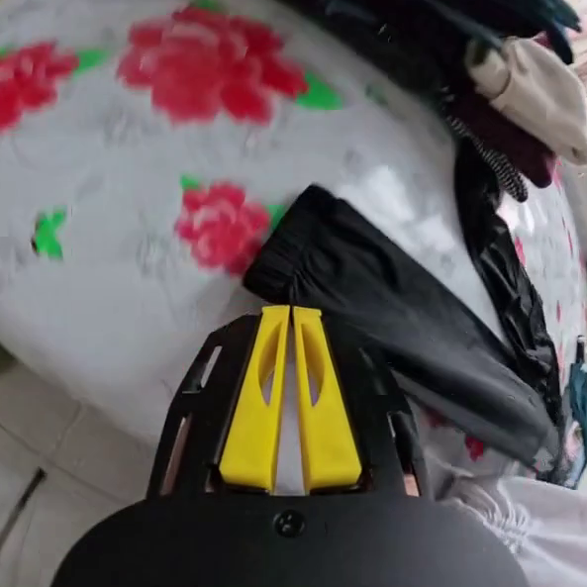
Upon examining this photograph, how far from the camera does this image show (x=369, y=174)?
30.6 cm

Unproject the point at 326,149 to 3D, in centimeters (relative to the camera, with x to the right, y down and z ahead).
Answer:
(3.5, -15.6, 28.0)

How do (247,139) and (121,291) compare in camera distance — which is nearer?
(121,291)

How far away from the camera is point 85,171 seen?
6.71 inches

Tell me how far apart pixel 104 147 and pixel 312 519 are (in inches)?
10.42

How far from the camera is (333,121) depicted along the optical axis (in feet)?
0.95

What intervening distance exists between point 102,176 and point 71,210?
0.117 feet

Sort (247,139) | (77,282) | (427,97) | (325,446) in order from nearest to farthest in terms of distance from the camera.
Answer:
(325,446)
(77,282)
(247,139)
(427,97)

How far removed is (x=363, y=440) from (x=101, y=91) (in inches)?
12.48

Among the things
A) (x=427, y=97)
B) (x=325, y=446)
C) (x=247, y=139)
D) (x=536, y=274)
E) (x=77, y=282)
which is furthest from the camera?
(x=536, y=274)

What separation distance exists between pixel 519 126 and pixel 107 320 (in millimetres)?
636

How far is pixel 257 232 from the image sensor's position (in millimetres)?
234

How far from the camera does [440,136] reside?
0.41 metres

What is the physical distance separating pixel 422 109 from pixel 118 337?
542 mm

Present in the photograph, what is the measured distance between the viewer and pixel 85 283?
0.537 feet

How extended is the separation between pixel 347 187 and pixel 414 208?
0.367ft

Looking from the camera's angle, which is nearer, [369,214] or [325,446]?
[325,446]

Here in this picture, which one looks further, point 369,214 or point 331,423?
point 369,214

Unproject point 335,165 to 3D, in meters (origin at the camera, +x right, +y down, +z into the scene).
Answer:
(0.045, -0.139, 0.283)

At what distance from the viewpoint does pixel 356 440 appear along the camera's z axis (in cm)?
6.6

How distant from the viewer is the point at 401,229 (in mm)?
321

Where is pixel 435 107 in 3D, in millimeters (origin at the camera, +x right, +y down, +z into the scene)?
(265, -355, 420)

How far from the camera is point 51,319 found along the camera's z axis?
0.15 m
